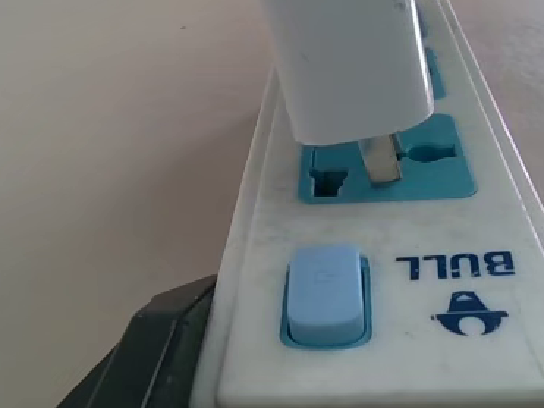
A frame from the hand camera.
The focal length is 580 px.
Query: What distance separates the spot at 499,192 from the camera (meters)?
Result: Around 0.103 meters
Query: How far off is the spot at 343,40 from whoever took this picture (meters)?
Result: Around 0.091 meters
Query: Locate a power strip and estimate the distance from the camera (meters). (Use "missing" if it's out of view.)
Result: 401,323, 0.080 meters
